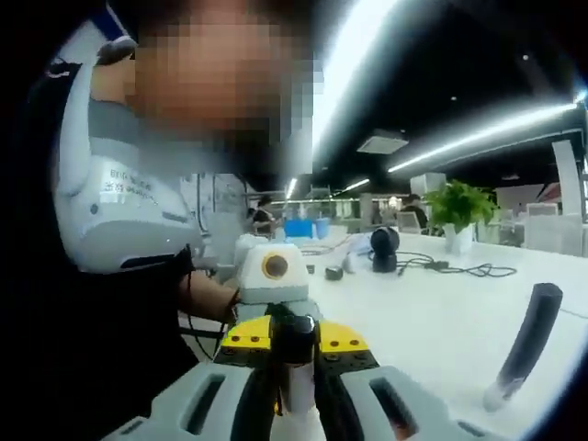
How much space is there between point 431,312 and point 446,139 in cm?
419.2

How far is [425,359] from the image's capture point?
16.0cm

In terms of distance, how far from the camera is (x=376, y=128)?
3.125 metres

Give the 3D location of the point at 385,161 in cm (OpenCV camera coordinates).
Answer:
(212.5, -165.4, 446.9)

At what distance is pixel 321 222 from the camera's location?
1546 millimetres

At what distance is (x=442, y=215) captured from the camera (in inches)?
25.77

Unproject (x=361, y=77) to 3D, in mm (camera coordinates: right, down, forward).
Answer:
(753, -1883, 1860)

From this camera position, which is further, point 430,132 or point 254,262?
point 430,132

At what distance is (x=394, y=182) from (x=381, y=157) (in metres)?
0.730

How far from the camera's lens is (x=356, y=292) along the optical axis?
42.2 centimetres

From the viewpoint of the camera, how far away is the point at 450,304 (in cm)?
27.7

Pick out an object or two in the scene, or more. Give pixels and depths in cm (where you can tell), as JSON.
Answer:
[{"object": "plant", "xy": [457, 207], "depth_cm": 59.0}, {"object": "person", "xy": [110, 340]}, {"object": "cosmetic bottle", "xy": [294, 355]}]

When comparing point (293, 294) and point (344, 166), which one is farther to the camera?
point (344, 166)

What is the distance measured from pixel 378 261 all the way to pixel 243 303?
48.0cm

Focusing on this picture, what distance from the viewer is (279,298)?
21.1cm

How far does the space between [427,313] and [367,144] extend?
394.6 centimetres

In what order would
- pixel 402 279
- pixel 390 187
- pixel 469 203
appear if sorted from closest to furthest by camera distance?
pixel 402 279 → pixel 469 203 → pixel 390 187

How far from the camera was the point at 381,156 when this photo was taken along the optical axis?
446.0cm
